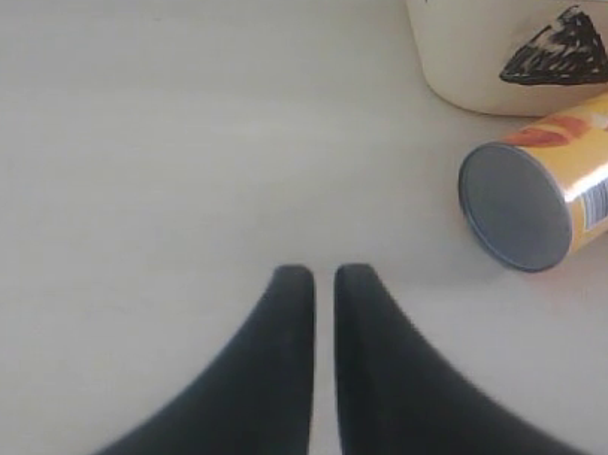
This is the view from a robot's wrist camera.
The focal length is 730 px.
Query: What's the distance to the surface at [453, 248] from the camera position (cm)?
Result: About 38.6 centimetres.
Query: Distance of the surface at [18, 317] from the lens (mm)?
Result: About 338 millimetres.
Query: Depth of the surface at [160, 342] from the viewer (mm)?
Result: About 332 millimetres.
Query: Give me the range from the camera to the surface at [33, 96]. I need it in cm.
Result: About 47.1 centimetres.
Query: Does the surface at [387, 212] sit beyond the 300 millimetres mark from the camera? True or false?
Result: True.
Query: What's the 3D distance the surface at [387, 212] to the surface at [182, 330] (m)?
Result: About 0.131 metres.
